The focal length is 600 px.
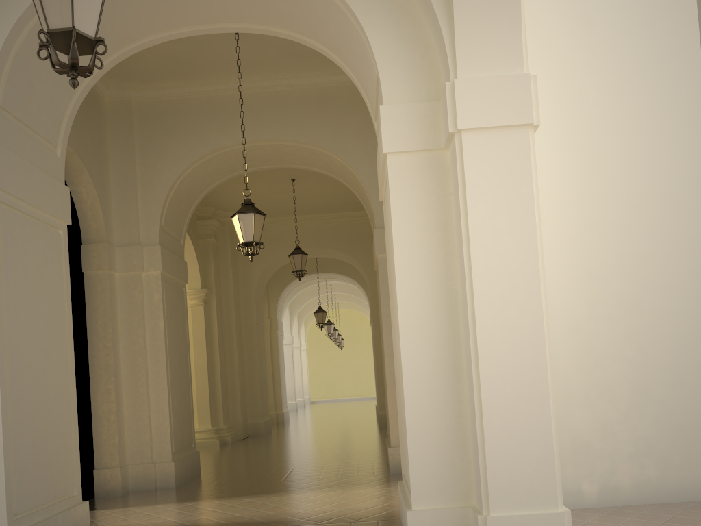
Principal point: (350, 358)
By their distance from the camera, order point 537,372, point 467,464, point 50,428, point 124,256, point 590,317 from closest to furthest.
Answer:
point 537,372, point 467,464, point 50,428, point 590,317, point 124,256

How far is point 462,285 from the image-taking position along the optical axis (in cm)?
510

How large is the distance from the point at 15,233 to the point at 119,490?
192 inches

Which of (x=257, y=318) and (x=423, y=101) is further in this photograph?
(x=257, y=318)

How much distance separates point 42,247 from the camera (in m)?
6.27

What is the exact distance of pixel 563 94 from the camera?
22.0 ft

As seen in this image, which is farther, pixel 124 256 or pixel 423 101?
pixel 124 256

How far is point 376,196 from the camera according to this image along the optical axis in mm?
9862

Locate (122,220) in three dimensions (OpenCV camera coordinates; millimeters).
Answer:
(-3744, -2266, 9861)

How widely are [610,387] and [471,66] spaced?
3709 mm

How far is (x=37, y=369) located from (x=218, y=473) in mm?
5460

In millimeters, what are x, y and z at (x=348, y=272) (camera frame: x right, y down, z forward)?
(-92, -3275, 22908)

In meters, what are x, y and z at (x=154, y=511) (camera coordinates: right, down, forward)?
(-2.62, 2.04, 8.02)

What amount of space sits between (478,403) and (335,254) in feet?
48.4

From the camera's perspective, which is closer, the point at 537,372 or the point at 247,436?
the point at 537,372

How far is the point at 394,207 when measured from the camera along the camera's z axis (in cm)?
532

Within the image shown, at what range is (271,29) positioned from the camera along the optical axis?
22.0 ft

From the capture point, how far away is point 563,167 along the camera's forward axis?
669 cm

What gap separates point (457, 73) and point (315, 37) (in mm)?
2323

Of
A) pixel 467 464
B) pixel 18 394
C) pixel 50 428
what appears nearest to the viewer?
pixel 467 464

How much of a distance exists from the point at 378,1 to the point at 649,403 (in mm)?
4929

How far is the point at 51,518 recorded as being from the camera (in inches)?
235

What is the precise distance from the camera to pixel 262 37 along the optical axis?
867 centimetres
